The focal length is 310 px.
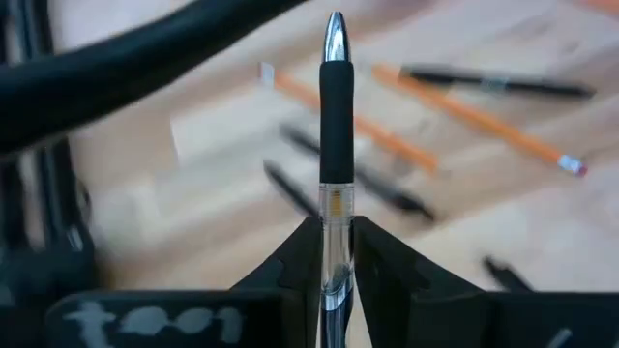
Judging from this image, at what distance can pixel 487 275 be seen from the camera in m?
0.230

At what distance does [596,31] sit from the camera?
253mm

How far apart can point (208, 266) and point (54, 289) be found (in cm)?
11.6

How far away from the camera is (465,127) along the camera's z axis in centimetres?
25.4

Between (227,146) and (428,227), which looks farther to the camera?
(227,146)

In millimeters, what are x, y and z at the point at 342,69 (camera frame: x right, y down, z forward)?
(10, -35, 102)

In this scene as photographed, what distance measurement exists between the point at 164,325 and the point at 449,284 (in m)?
0.051

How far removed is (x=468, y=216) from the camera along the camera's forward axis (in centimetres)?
24.0

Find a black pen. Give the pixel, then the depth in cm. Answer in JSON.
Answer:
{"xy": [337, 135], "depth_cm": 10.3}

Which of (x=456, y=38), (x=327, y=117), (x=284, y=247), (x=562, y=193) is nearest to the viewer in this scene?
(x=284, y=247)

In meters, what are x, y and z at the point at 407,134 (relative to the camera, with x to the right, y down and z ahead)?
(0.080, -0.035, 0.260)

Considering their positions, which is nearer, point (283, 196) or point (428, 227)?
point (428, 227)

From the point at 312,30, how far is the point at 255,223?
187 mm

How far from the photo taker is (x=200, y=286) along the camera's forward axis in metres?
0.262

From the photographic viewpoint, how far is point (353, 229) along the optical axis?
0.329ft

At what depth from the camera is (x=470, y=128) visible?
0.829 feet

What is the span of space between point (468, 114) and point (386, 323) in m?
0.228

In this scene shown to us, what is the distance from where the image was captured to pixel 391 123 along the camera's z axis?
0.868 feet
